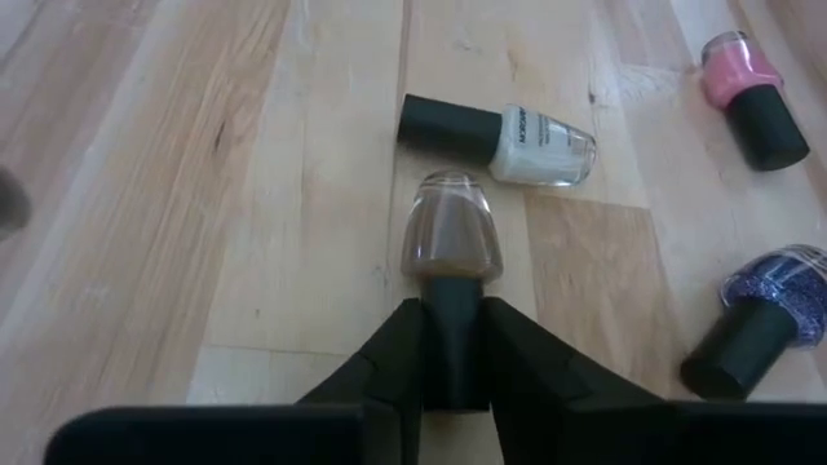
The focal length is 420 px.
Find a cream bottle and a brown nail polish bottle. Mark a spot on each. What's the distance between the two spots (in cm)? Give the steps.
Cream bottle: at (498, 129), depth: about 12.4 cm
Brown nail polish bottle: at (451, 239), depth: about 10.6 cm
Difference in the image plane: about 3.6 cm
Depth difference = 12.4 - 10.6 = 1.8 cm
Total distance = sqrt(difference in the image plane^2 + depth difference^2) = sqrt(3.6^2 + 1.8^2) = 4.0 cm
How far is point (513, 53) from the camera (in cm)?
16.3
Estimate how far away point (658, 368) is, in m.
0.115
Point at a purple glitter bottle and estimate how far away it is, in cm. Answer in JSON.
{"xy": [764, 322], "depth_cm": 11.2}
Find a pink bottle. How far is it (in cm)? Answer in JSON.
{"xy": [748, 96], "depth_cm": 15.7}
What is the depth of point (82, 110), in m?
0.120
